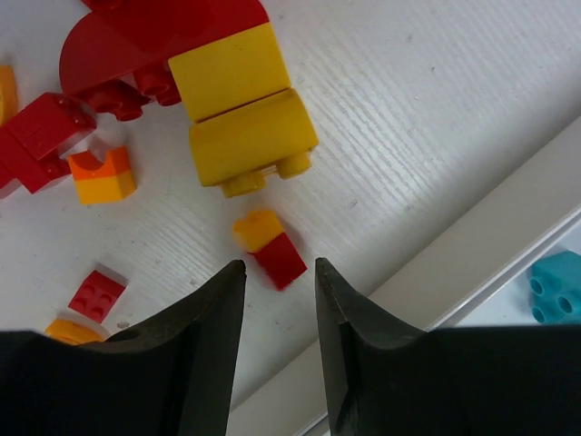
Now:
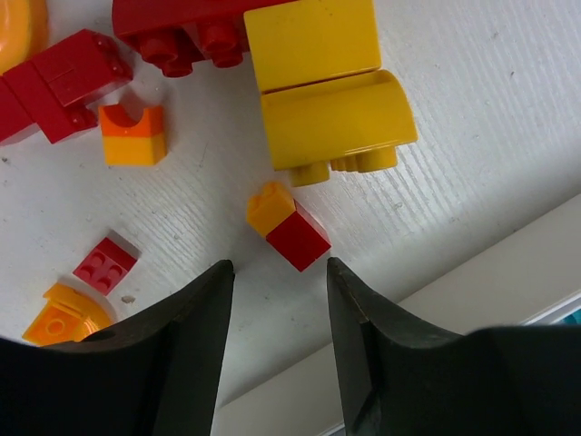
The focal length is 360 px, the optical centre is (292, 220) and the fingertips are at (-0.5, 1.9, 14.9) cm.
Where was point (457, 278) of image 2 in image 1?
[421, 261]
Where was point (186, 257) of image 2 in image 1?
[169, 278]
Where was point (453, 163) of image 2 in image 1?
[397, 156]
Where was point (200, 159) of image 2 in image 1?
[166, 188]
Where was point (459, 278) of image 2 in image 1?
[423, 261]
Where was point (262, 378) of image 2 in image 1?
[260, 381]
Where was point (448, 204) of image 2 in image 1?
[401, 194]
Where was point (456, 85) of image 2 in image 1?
[384, 87]
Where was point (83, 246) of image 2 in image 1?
[74, 281]
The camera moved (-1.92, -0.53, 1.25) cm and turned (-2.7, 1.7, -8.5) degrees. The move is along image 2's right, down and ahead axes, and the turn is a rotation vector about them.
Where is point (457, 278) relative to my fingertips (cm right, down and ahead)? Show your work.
In image 1: (421, 261)
Lens distortion: small
With the camera's turn undone = (421, 261) rotated by (2.7, -1.7, 8.5) degrees = (402, 261)
Parallax in x = 402 - 457 = -55 px
Pixels from centre = 402 - 292 = 110 px
Depth = (focal length * move right - pixels from centre * move ahead) / parallax = (360 * (-1.92) - 110 * 1.25) / (-55) = (-691.2 - 137.5) / (-55) = -828.7 / (-55) = 15.1 cm
Right of the camera = (x - centre x) * depth / focal length = (457 - 292) * 15.1 / 360 = 6.9 cm
Down from the camera = (y - centre y) * depth / focal length = (278 - 220) * 15.1 / 360 = 2.4 cm
From the fingertips = (right, down, depth) - fingertips = (6.9, 2.4, 15.1) - (-0.5, 1.9, 14.9) = (7.4, 0.5, 0.2) cm
Between the fingers? no
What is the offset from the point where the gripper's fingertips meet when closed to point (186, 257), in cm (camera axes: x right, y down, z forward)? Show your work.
In image 1: (169, 278)
Lens distortion: small
With the camera's turn undone = (169, 278) rotated by (2.7, -1.7, 8.5) degrees = (152, 242)
Parallax in x = 152 - 186 = -34 px
Pixels from centre = 152 - 292 = -140 px
Depth = (focal length * move right - pixels from centre * move ahead) / parallax = (360 * (-1.92) - (-140) * 1.25) / (-34) = (-691.2 - (-175)) / (-34) = -516.2 / (-34) = 15.2 cm
Right of the camera = (x - centre x) * depth / focal length = (186 - 292) * 15.2 / 360 = -4.5 cm
Down from the camera = (y - centre y) * depth / focal length = (257 - 220) * 15.2 / 360 = 1.6 cm
From the fingertips = (right, down, depth) - fingertips = (-4.5, 1.6, 15.2) - (-0.5, 1.9, 14.9) = (-4.0, -0.3, 0.3) cm
Between the fingers? maybe
